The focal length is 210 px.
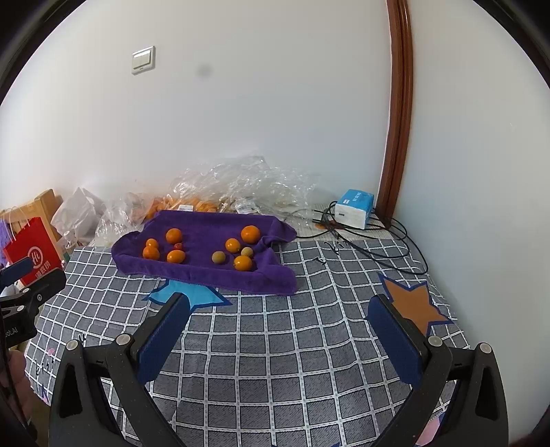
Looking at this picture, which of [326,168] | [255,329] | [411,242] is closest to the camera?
[255,329]

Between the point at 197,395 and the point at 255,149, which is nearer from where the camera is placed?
the point at 197,395

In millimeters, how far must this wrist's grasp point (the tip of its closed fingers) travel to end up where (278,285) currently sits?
232

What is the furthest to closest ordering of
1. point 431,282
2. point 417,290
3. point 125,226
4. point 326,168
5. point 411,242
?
point 326,168, point 411,242, point 125,226, point 431,282, point 417,290

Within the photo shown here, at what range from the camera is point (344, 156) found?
613 millimetres

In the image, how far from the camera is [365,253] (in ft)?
1.509

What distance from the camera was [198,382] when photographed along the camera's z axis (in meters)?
0.217

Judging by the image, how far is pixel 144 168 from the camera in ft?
1.935

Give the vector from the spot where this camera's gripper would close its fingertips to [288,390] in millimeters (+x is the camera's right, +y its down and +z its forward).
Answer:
(12, 164, 89)

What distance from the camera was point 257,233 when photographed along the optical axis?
465 millimetres

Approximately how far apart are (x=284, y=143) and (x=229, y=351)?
0.550m

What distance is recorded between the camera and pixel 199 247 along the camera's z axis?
1.505 feet

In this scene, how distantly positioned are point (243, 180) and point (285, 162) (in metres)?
0.139

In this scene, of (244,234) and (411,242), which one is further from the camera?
(411,242)

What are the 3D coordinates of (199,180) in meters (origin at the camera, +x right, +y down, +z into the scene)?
(-0.234, -0.159, 0.584)

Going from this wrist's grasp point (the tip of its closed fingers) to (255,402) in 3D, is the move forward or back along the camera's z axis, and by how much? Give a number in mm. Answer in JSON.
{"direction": "forward", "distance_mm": 74}

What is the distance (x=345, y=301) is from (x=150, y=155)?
2.275 feet

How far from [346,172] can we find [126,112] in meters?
0.765

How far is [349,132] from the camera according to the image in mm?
570

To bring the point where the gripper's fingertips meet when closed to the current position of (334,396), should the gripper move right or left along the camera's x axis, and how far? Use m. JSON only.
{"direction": "right", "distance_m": 0.070}

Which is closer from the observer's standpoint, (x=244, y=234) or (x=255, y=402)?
(x=255, y=402)

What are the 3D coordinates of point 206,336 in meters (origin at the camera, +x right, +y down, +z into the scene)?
(-0.110, 0.155, 0.281)

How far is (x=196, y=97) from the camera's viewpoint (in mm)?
491

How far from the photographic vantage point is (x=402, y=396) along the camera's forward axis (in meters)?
0.187

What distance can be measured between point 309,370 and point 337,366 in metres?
0.039

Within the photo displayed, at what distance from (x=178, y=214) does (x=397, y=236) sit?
0.613 meters

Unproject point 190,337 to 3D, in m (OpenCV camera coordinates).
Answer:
(-0.135, 0.157, 0.275)
